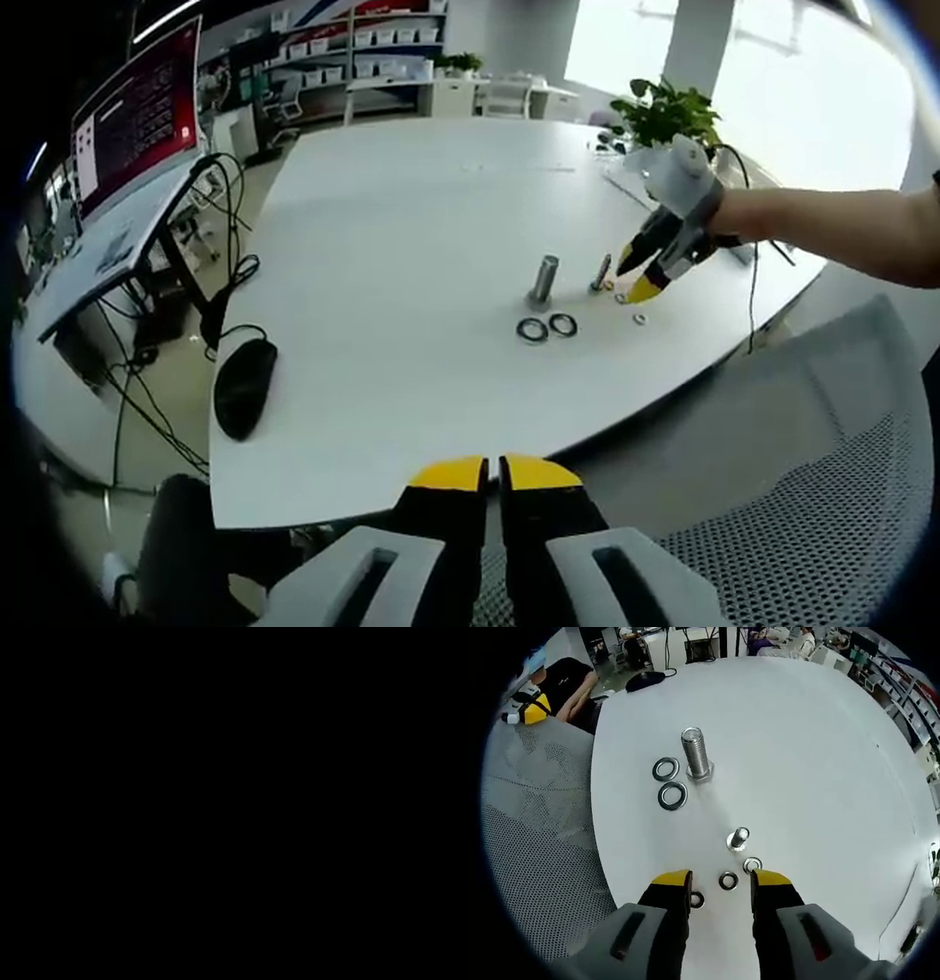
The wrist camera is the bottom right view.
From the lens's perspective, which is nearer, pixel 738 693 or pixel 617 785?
pixel 617 785

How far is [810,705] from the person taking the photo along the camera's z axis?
234 mm

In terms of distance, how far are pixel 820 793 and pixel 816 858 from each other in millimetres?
82

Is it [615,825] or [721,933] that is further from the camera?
[615,825]

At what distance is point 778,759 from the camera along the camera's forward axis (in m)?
0.187

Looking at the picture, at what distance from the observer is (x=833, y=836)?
0.149m

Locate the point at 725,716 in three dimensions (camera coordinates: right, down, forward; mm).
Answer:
(19, -139, 219)

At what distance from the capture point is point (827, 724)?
214 millimetres

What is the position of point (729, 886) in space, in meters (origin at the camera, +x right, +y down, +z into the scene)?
(0.016, 0.082, 0.140)

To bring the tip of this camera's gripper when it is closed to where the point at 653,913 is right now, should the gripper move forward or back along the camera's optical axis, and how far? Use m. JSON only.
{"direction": "back", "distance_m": 0.072}

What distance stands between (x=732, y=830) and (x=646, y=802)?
4.17 inches

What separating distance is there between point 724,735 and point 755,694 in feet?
0.464

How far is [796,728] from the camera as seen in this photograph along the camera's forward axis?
20.7 cm

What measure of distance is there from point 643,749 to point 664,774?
64 mm

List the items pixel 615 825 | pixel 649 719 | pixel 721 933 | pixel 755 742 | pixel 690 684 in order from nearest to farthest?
pixel 721 933 < pixel 615 825 < pixel 755 742 < pixel 649 719 < pixel 690 684

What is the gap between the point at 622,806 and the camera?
0.577 feet

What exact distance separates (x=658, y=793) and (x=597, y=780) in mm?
122

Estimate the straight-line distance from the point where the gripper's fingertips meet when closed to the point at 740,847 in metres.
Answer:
0.031

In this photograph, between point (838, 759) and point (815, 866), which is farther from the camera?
point (838, 759)

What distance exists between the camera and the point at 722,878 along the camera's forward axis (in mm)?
141

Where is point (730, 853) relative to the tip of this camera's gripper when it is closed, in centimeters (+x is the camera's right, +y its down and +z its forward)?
(0.5, -0.5, 2.4)

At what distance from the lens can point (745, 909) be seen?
0.430 ft

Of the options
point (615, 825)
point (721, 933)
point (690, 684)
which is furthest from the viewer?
point (690, 684)

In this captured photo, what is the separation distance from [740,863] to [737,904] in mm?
45

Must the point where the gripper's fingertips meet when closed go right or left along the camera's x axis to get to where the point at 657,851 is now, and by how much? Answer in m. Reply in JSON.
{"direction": "left", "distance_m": 0.072}

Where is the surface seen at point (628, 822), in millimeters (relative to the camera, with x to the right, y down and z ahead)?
(-104, 22, 168)

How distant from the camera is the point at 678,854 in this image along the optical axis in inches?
6.07
